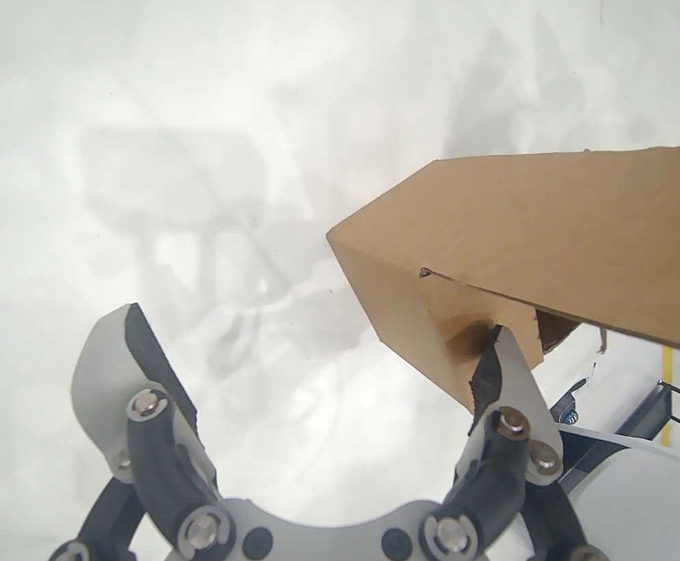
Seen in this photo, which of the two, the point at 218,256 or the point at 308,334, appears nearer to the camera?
the point at 218,256

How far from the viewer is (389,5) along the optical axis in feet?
0.509

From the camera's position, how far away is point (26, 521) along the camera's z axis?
0.453 ft

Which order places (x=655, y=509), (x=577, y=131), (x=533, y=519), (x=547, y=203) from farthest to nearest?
(x=655, y=509)
(x=577, y=131)
(x=547, y=203)
(x=533, y=519)

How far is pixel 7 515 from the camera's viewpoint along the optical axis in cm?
13.4

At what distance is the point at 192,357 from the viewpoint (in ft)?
0.514

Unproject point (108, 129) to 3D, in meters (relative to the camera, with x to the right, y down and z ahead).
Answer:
(-0.088, -0.058, 0.123)

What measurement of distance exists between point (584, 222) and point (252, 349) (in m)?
0.148

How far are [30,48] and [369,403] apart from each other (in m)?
0.235

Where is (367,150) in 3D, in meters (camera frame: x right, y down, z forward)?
(0.014, -0.064, 0.169)

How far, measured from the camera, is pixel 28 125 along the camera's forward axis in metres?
0.112

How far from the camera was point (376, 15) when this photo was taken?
0.506 ft

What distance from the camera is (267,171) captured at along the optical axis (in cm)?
15.1

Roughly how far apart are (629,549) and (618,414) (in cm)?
197.2

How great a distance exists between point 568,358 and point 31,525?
1.383ft

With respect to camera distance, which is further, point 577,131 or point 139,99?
point 577,131

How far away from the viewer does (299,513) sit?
0.216m

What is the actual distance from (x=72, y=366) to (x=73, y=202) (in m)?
0.071

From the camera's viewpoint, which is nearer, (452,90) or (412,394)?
(452,90)

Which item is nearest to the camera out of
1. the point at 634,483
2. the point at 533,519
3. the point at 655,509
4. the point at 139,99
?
the point at 533,519

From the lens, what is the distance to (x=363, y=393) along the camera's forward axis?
21.0 centimetres

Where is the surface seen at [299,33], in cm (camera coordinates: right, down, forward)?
(-1.7, -10.4, 14.3)

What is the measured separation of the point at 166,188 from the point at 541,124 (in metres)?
0.223
